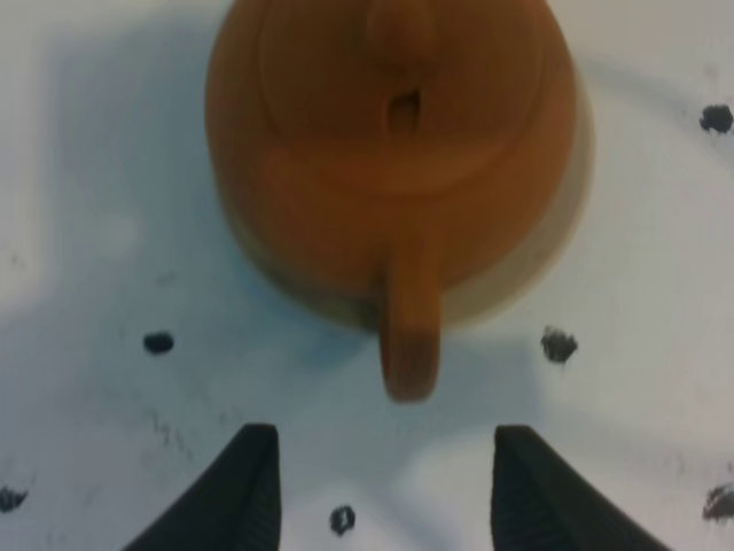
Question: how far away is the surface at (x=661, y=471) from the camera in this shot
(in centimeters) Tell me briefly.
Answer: The estimated depth of the surface at (x=661, y=471) from the camera is 20cm.

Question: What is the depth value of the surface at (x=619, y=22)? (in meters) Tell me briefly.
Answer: The estimated depth of the surface at (x=619, y=22) from the camera is 0.21m.

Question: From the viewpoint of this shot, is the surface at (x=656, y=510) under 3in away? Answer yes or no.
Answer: No.

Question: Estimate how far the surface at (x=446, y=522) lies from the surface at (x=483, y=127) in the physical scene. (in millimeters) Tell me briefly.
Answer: The distance of the surface at (x=483, y=127) from the surface at (x=446, y=522) is about 112mm.

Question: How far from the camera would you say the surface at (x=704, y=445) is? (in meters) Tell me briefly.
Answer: The surface at (x=704, y=445) sits 0.20m from the camera.

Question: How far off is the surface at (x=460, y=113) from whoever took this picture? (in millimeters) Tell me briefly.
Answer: From the lens, the surface at (x=460, y=113) is about 140mm away.

